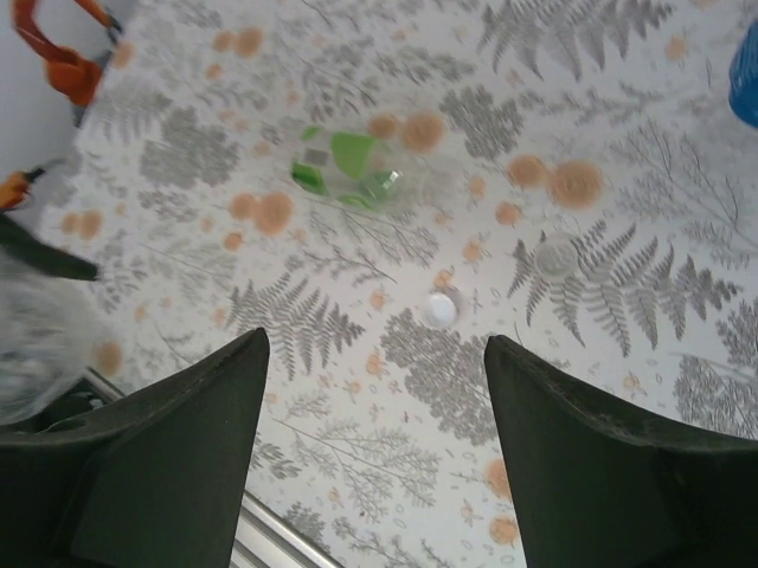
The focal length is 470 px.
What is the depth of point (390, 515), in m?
0.387
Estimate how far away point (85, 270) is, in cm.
17.5
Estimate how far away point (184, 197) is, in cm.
54.2
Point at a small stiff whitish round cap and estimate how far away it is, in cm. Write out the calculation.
Pixel: (441, 307)
Endpoints: (441, 294), (441, 327)
Size in pixels = 327 - 294 = 33 px
Physical size ≈ 2.8 cm
Depth = focal length * physical size / size in pixels = 470 * 2.8 / 33 = 39.9 cm
